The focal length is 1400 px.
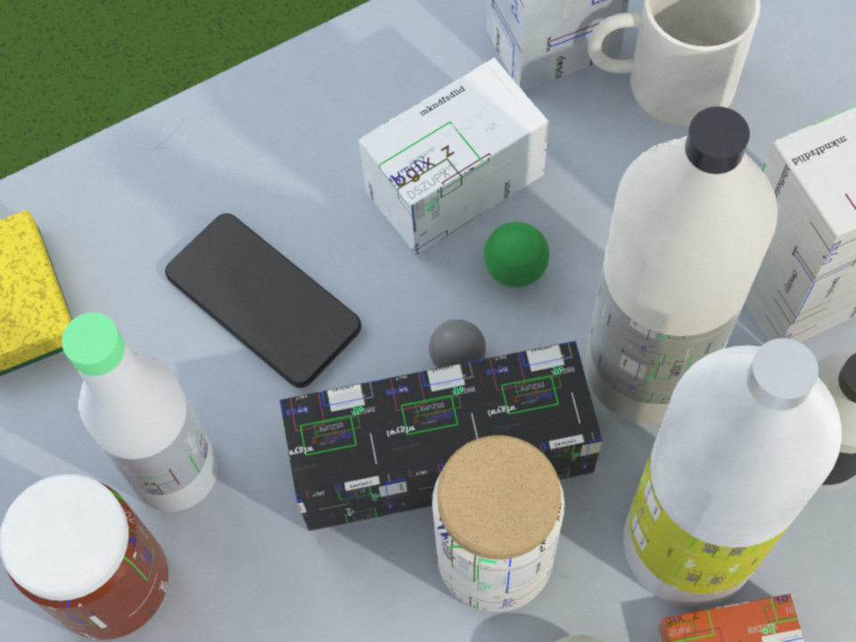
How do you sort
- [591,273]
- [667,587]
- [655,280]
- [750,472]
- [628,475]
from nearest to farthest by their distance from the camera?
[750,472] → [655,280] → [667,587] → [628,475] → [591,273]

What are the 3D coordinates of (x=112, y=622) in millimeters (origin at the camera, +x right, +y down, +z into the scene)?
(-197, 188, 875)

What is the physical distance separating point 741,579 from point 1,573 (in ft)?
1.585

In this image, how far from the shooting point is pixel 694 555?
80.3 centimetres

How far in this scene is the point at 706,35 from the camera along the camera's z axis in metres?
1.074

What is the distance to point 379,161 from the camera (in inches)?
38.00

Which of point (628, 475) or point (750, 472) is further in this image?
point (628, 475)

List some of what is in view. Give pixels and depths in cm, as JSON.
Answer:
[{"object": "bottle", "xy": [730, 470], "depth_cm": 69.0}]

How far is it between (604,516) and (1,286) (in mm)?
450

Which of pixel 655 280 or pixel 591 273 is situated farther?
pixel 591 273

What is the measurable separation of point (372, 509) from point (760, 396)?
0.346 metres

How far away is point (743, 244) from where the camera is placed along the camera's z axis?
74.3cm

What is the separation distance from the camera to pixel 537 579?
86.2 centimetres

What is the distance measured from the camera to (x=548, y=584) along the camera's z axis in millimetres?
922

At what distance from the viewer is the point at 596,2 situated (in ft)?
3.299

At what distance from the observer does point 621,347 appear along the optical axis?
2.853ft

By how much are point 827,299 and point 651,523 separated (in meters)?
0.212

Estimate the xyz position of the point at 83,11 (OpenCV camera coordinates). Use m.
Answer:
(-0.475, -0.427, 1.933)
